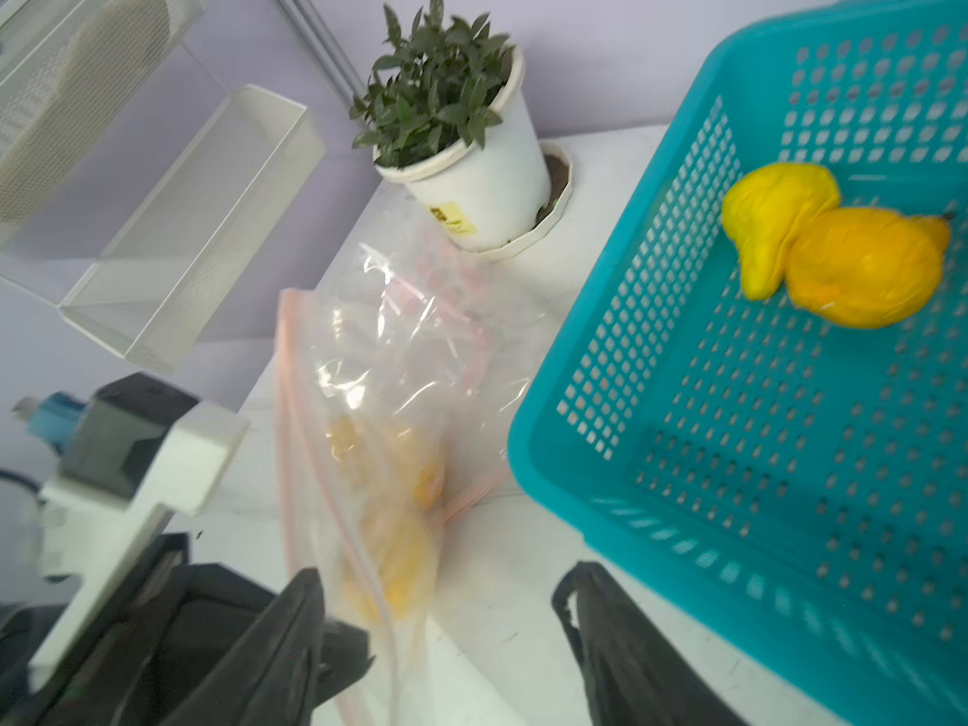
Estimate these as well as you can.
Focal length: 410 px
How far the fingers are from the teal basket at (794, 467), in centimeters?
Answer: The teal basket is 26.6 cm away.
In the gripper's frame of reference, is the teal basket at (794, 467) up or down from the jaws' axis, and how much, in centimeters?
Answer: You'd move 8.2 cm down.
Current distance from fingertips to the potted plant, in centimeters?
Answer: approx 33.2 cm
